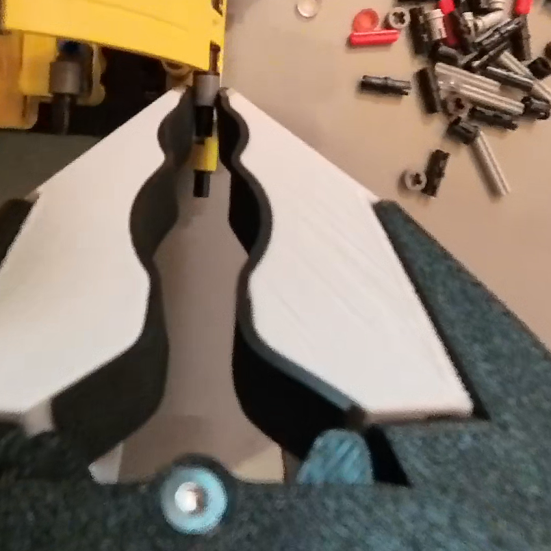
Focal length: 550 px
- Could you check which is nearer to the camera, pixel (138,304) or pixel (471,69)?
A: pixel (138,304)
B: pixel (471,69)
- A
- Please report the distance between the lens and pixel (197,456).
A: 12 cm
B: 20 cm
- B
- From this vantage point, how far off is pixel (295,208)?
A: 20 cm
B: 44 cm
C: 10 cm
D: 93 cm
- C
